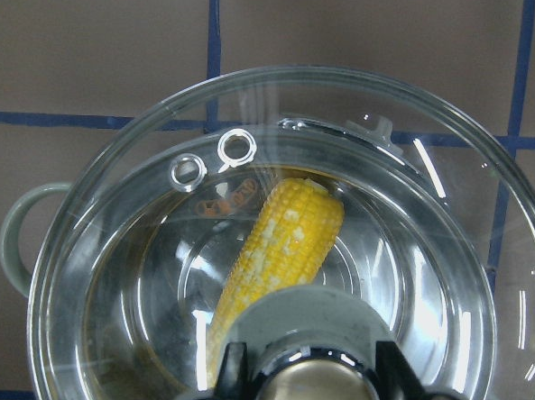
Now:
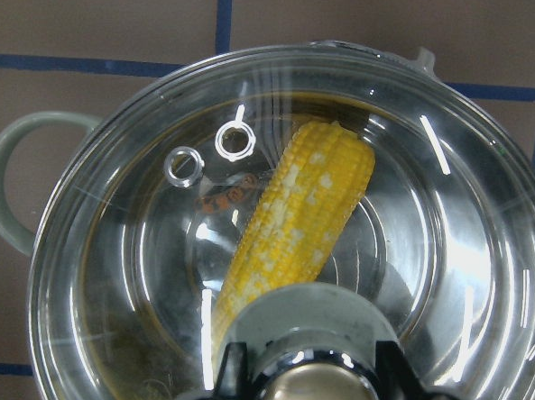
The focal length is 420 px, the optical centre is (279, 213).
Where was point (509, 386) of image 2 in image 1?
out of view
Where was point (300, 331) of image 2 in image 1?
moved
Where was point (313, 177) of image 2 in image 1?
[287, 231]
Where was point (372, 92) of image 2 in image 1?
[332, 164]
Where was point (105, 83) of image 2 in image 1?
[106, 137]
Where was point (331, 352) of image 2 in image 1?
moved
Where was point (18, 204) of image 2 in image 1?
[27, 245]
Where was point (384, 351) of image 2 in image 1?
on the gripper
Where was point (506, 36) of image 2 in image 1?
[469, 91]
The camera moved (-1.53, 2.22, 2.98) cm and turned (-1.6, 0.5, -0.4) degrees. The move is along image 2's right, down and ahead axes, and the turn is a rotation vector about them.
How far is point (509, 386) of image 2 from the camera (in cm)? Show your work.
Same point in image 1: out of view, so can't triangulate
Depth by eye ≈ 20.8 cm
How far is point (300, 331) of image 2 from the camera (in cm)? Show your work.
Same point in image 1: it moved, so can't triangulate
Depth by eye ≈ 14.4 cm
